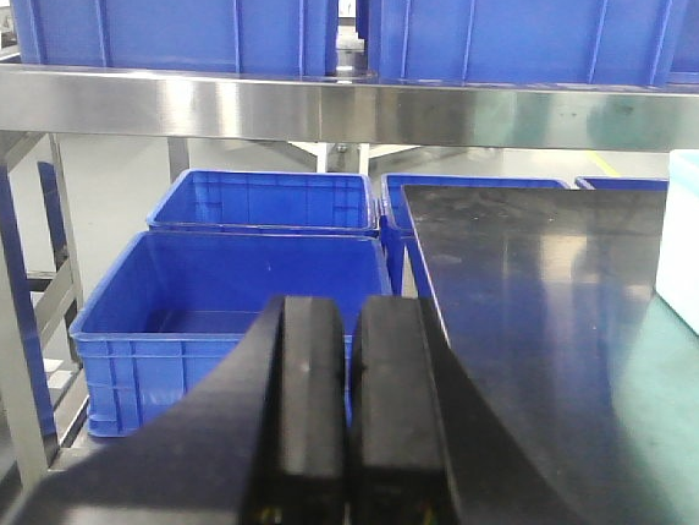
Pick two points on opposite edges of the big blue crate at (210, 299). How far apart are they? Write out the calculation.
Actual size ≈ 47.9 cm
Edges: (81, 357), (350, 237)
Apparent size = sqrt((350 - 81)^2 + (357 - 237)^2) = 295 px
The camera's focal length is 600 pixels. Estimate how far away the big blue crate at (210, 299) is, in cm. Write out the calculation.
Distance from the camera = focal length * actual size / apparent size = 600 * 47.9 / 295 = 97.4 cm
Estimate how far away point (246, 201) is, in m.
1.332
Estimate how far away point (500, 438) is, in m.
0.078
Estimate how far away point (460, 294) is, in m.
0.432
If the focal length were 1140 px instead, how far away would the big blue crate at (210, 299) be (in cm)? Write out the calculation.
Distance from the camera = focal length * actual size / apparent size = 1140 * 47.9 / 295 = 185.1 cm
